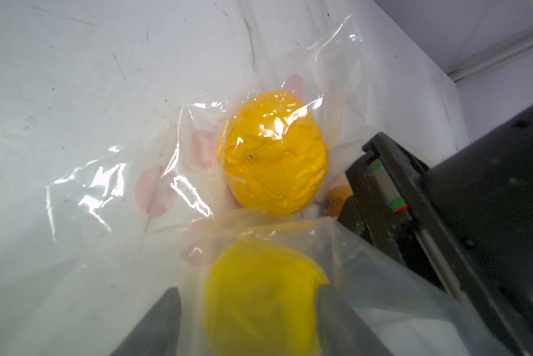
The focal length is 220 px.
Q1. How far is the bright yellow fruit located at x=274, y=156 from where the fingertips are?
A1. 0.069 m

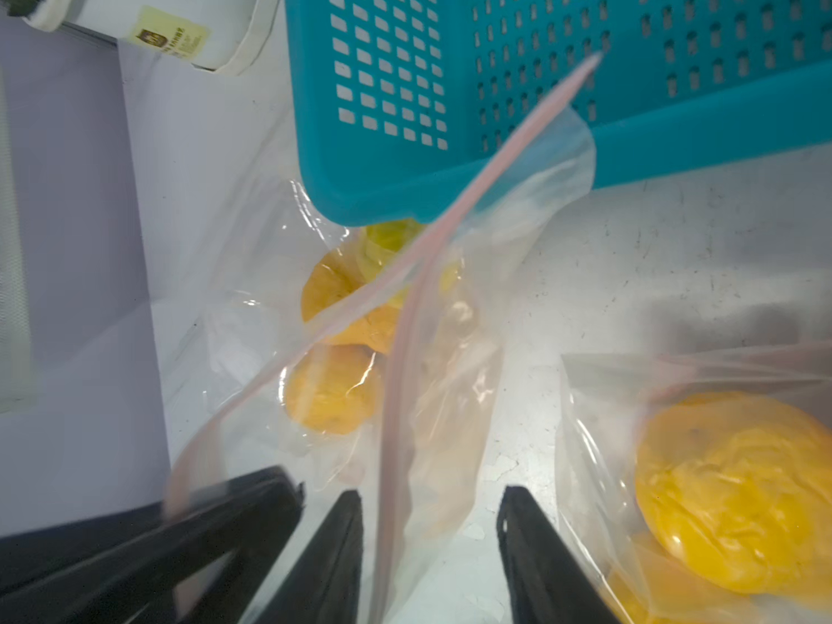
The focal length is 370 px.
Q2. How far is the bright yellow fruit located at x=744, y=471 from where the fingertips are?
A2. 0.114 m

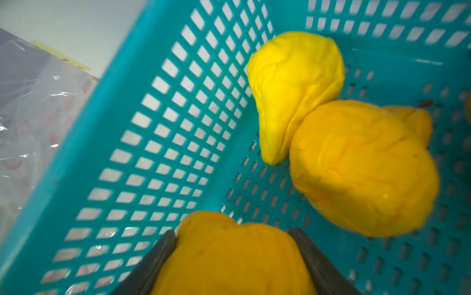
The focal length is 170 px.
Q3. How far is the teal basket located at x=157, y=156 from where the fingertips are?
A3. 0.066 m

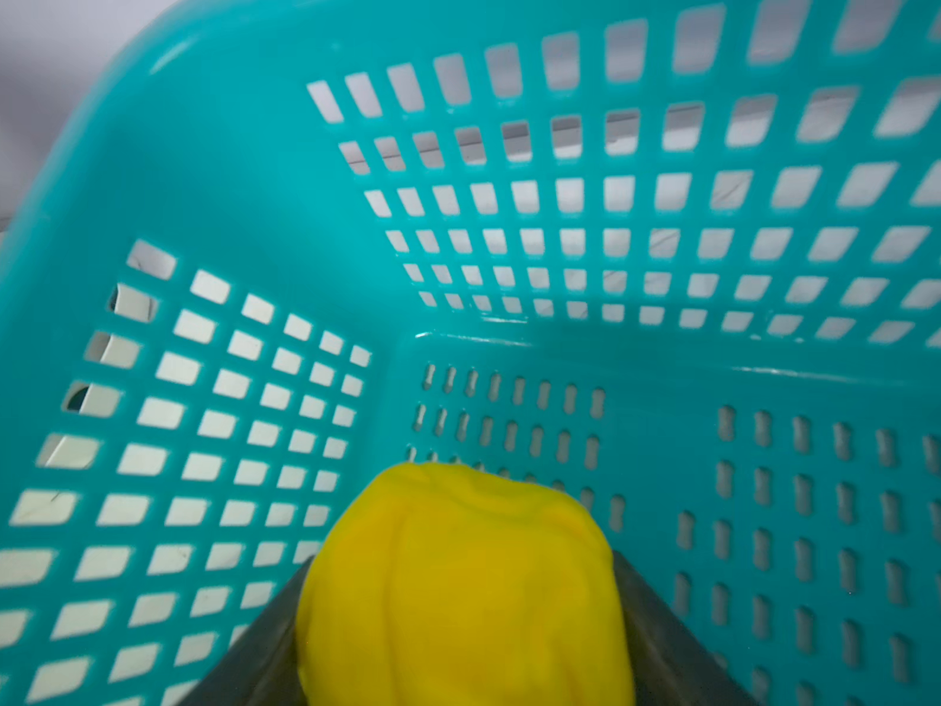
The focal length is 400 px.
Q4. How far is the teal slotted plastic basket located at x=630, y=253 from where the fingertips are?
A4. 0.087 m

